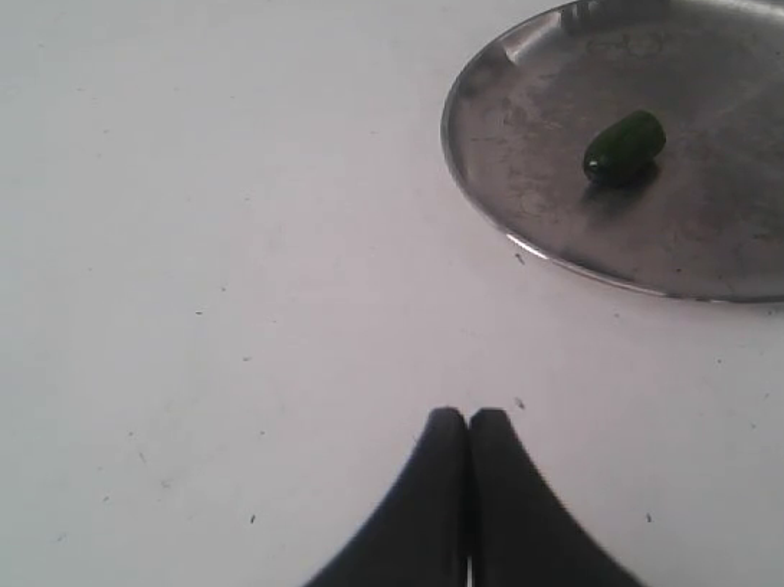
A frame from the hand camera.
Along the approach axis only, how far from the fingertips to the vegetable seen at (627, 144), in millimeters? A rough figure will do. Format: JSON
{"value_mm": 221}
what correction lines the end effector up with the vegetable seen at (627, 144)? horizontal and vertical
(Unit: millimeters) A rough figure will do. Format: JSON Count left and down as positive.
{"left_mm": -75, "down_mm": -13}
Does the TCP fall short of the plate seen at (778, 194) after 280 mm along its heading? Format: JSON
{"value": false}
